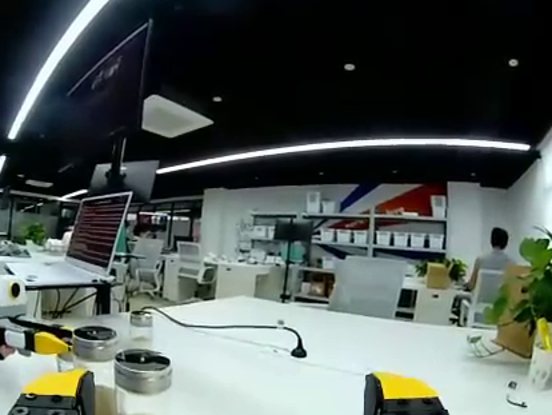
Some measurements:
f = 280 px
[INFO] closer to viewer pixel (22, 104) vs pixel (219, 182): pixel (22, 104)
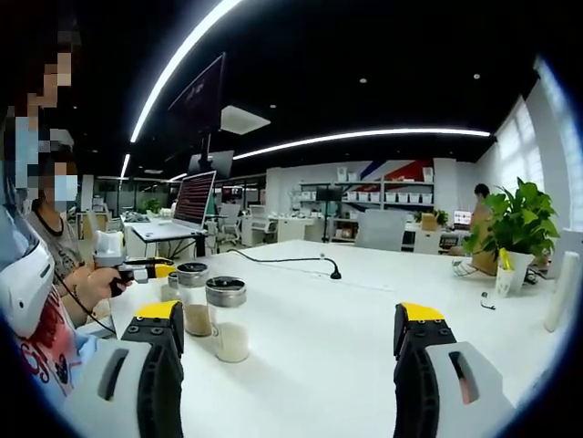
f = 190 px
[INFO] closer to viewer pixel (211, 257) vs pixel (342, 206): pixel (211, 257)
